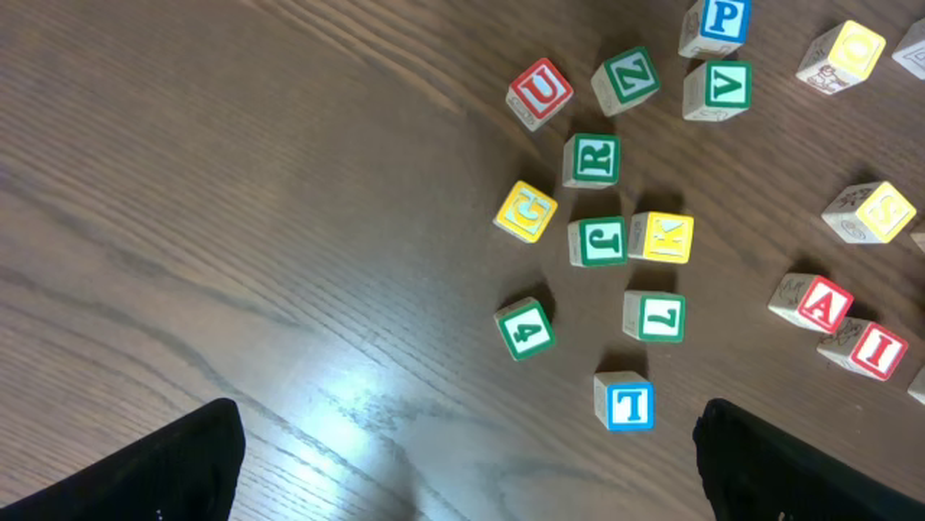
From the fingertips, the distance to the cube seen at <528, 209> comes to 21.9 cm.
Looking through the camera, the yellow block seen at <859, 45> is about 29.8 cm away.
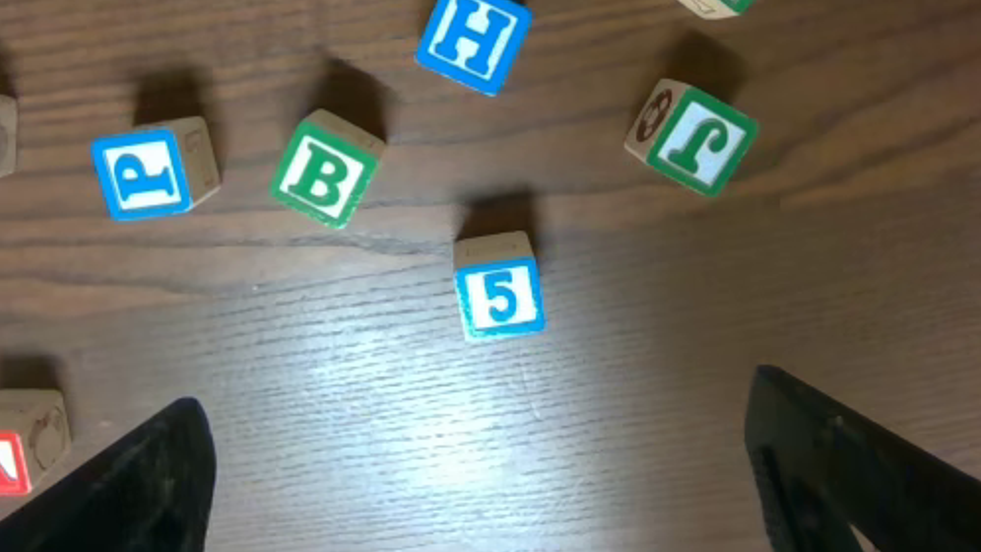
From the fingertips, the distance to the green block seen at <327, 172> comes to 14.1 cm.
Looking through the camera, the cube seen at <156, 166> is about 21.9 cm away.
